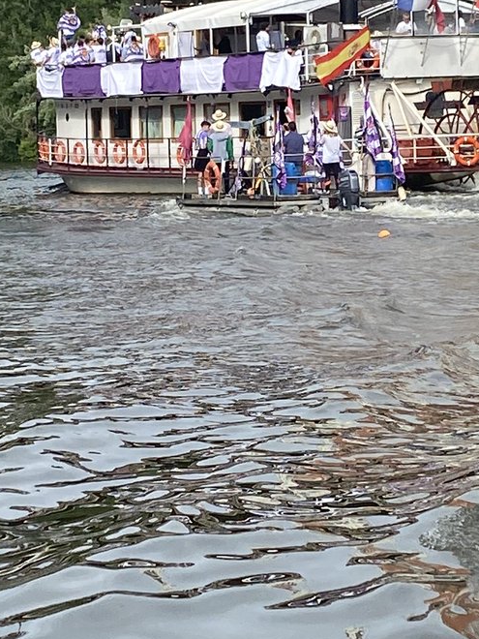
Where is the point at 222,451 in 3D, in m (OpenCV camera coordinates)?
(-0.11, 0.86, 11.32)

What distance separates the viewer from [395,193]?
124 ft

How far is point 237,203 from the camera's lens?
1484 inches

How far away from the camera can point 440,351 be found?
50.9 ft

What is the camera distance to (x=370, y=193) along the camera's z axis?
3793 centimetres

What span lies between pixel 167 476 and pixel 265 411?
221 cm

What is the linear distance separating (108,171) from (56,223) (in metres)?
11.5

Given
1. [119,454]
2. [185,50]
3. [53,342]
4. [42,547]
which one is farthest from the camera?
[185,50]

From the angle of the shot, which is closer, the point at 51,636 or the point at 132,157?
the point at 51,636

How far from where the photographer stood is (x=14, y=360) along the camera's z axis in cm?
1583

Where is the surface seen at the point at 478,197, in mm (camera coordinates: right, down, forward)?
(5398, -2741, 38866)

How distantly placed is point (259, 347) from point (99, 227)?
65.5ft

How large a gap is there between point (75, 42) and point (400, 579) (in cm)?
4587

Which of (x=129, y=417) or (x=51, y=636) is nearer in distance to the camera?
(x=51, y=636)

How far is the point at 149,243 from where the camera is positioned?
99.6 feet

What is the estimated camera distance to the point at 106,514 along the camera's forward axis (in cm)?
973

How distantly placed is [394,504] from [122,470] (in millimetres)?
2045

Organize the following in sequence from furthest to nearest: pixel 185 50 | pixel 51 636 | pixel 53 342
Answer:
pixel 185 50, pixel 53 342, pixel 51 636

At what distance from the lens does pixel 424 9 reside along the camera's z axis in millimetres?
42830

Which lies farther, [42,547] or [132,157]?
[132,157]

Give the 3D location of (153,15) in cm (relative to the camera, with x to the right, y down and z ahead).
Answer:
(-295, -1037, 5850)

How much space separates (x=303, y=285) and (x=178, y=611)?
14442mm

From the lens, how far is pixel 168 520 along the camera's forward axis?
31.4ft
